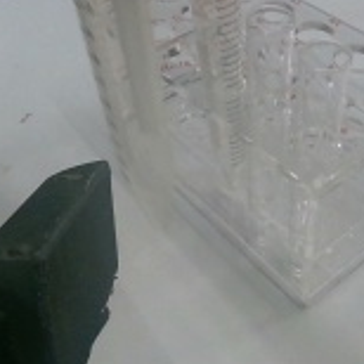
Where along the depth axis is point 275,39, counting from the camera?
About 21.3 cm
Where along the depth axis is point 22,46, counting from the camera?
About 36.1 cm
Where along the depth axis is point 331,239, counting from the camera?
About 18.5 cm
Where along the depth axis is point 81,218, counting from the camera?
About 8.7 cm
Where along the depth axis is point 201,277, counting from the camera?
About 22.0 cm
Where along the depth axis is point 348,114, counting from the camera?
About 17.5 cm
